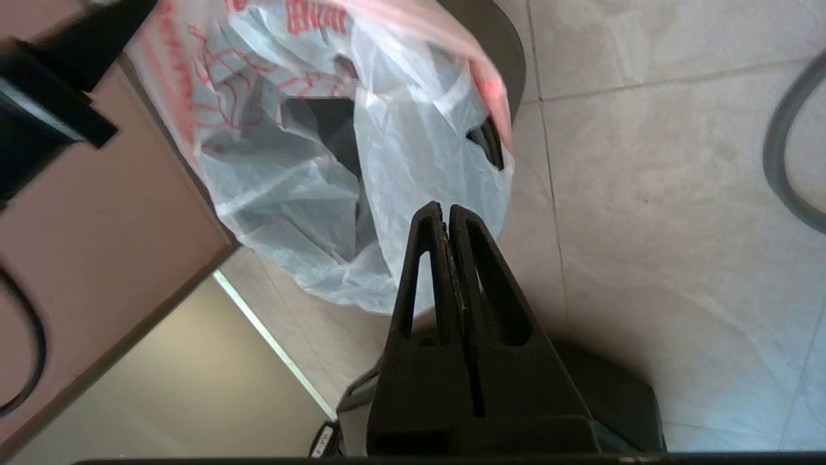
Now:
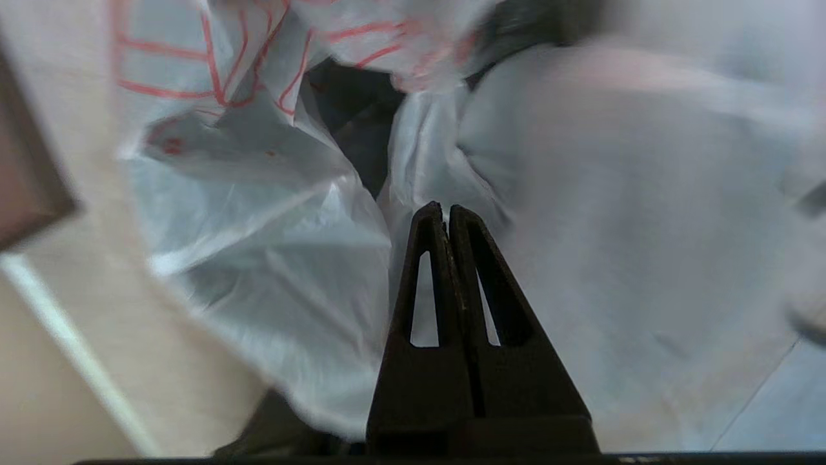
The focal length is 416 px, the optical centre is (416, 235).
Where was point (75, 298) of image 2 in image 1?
[257, 303]
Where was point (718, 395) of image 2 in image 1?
[782, 310]
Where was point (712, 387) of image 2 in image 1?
[771, 303]
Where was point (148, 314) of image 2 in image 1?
[300, 307]
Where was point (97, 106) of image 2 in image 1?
hidden
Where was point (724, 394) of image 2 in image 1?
[788, 308]
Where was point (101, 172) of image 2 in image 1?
hidden
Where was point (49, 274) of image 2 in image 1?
[240, 288]
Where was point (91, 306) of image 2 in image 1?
[266, 306]
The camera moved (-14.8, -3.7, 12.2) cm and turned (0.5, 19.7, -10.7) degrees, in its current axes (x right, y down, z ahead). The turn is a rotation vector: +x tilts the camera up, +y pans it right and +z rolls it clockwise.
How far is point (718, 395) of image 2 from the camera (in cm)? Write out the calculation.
Match in image 1: (782, 310)
Lens distortion: small
Without the rotation = (782, 310) rotated by (-0.5, -19.7, 10.7) degrees = (567, 342)
Disparity in x = 567 - 718 = -151 px
Pixels from centre = 567 - 416 = 151 px
Depth = (focal length * move right - pixels from centre * move ahead) / disparity = (416 * (-14.8) - 151 * 12.2) / (-151) = (-6156.8 - 1842.2) / (-151) = -7999 / (-151) = 53.0 cm
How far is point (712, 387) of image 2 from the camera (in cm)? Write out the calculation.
Match in image 1: (771, 303)
Lens distortion: small
Without the rotation = (771, 303) rotated by (-0.5, -19.7, 10.7) degrees = (560, 335)
Disparity in x = 560 - 712 = -152 px
Pixels from centre = 560 - 416 = 144 px
Depth = (focal length * move right - pixels from centre * move ahead) / disparity = (416 * (-14.8) - 144 * 12.2) / (-152) = (-6156.8 - 1756.8) / (-152) = -7913.6 / (-152) = 52.1 cm
